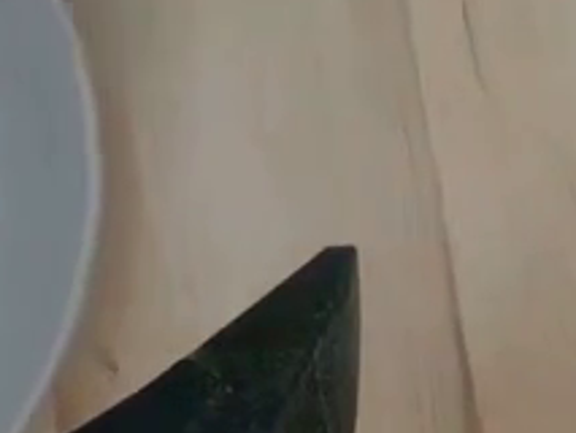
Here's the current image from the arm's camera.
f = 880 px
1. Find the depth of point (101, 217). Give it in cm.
That's 21.6 cm.
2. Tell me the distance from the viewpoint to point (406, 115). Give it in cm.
It's about 21.1 cm away.
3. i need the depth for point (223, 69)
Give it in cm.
It's roughly 21.7 cm from the lens.
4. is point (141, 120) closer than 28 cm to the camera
Yes.
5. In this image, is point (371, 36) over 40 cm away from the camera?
No.
